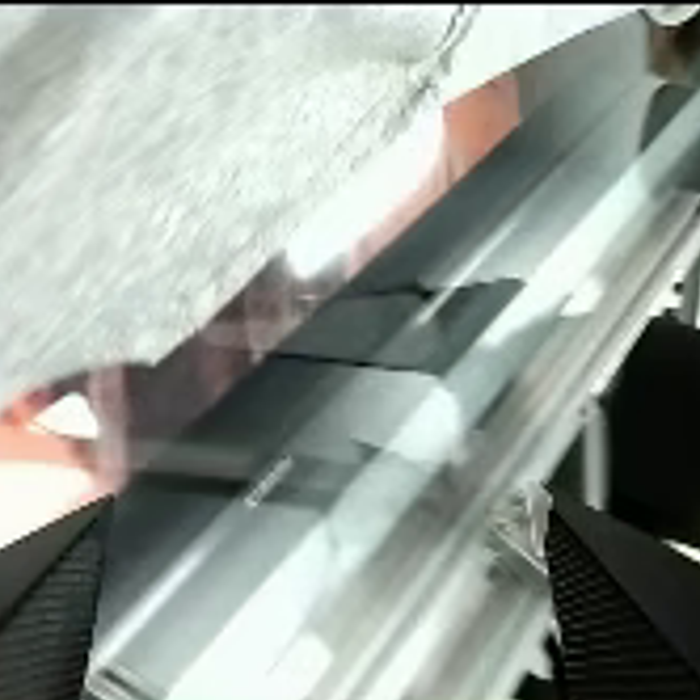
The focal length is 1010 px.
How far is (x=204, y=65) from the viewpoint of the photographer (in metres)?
0.280

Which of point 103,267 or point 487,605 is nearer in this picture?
point 103,267

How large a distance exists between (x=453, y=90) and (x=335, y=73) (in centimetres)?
8.2

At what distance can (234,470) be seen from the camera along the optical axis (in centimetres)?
37.4

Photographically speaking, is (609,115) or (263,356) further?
(609,115)

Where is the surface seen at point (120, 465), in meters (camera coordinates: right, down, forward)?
(-0.072, 0.037, 0.316)

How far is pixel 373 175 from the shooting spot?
0.387 meters

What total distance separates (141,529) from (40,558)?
0.720ft

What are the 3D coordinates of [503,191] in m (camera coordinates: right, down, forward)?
(0.075, -0.077, 0.500)

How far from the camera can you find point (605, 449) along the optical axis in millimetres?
631

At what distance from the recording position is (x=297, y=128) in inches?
12.69

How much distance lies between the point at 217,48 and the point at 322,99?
0.054 meters

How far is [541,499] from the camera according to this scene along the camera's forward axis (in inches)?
21.11

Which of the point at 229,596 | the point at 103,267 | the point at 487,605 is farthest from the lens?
the point at 487,605

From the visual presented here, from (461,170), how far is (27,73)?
25.8 centimetres

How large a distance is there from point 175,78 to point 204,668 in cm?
20.3

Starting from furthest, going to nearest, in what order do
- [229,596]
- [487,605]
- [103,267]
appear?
[487,605] > [229,596] > [103,267]

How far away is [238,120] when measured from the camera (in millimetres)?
298

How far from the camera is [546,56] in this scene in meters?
0.500

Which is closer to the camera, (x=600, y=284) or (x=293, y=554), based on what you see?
(x=293, y=554)

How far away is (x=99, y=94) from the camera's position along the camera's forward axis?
25.2cm

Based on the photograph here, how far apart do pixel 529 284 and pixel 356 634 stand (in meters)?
0.411

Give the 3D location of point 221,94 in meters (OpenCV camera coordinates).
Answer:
(-0.037, -0.073, 0.289)
